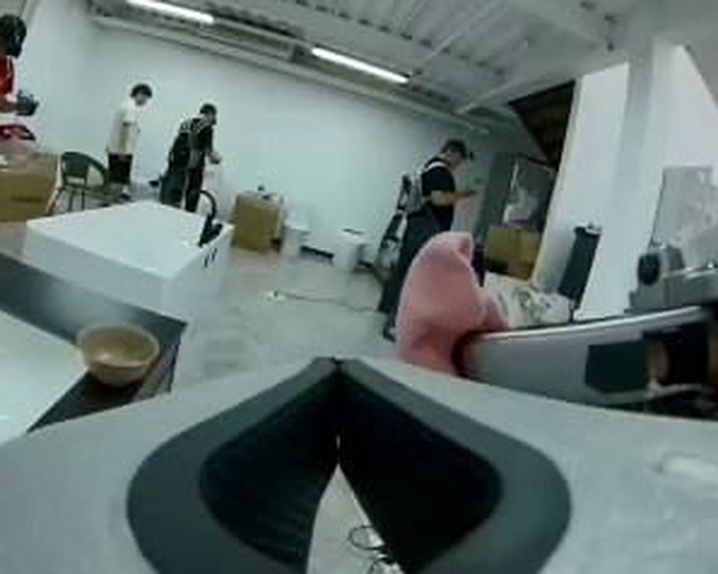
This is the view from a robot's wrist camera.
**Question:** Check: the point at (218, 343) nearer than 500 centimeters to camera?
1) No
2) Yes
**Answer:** 2

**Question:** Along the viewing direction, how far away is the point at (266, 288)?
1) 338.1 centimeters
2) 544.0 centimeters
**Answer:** 1

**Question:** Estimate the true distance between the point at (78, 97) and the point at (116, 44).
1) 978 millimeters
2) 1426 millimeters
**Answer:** 1

